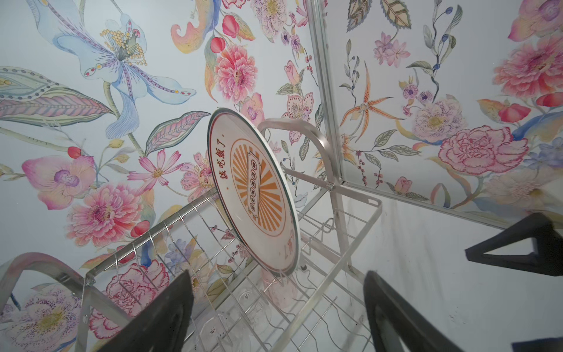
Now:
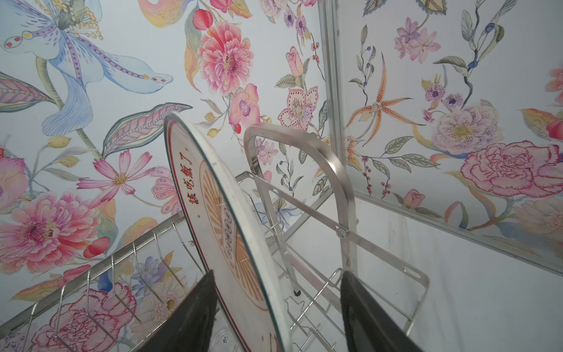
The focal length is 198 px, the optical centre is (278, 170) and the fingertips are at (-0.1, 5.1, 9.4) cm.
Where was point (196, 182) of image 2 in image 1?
[227, 161]
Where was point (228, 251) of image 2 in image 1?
[251, 206]
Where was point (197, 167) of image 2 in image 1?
[229, 148]
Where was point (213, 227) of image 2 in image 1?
[239, 193]
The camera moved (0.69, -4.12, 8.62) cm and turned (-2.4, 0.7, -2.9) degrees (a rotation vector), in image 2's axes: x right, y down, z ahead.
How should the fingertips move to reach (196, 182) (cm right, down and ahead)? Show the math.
Match in image 1: (227, 161)
Lens distortion: small
With the camera's turn undone = (227, 161) rotated by (2.4, -0.7, 2.9) degrees = (225, 150)
Parallax in y = 150 - 182 = -32 px
Pixels from centre = 150 - 170 = -20 px
Depth = (focal length × move down - pixels from centre × move ahead) / parallax = (198 × (-4.12) - (-20) × 8.62) / (-32) = (-815.76 - (-172.4)) / (-32) = -643.36 / (-32) = 20.1 cm
Right of the camera = (x - centre x) × depth / focal length = (196 - 278) × 20.1 / 198 = -8.3 cm
Down from the camera = (y - centre y) × depth / focal length = (182 - 170) × 20.1 / 198 = 1.2 cm
From the fingertips = (right, down, depth) - fingertips = (-8.3, 1.2, 20.1) - (-0.1, 5.1, 9.4) = (-8.2, -3.9, 10.7) cm
Between the fingers? no
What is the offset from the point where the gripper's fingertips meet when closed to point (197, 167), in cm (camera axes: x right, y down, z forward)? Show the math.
Match in image 1: (229, 148)
Lens distortion: small
With the camera's turn undone = (229, 148) rotated by (2.4, -0.7, 2.9) degrees = (228, 137)
Parallax in x = 228 - 197 = 31 px
Pixels from centre = 228 - 278 = -50 px
Depth = (focal length × move right - pixels from centre × move ahead) / parallax = (198 × 0.69 - (-50) × 8.62) / 31 = (136.62 - (-431)) / 31 = 567.62 / 31 = 18.3 cm
Right of the camera = (x - centre x) × depth / focal length = (197 - 278) × 18.3 / 198 = -7.5 cm
Down from the camera = (y - centre y) × depth / focal length = (167 - 170) × 18.3 / 198 = -0.3 cm
From the fingertips = (right, down, depth) - fingertips = (-7.5, -0.3, 18.3) - (-0.1, 5.1, 9.4) = (-7.4, -5.4, 8.9) cm
Between the fingers? no
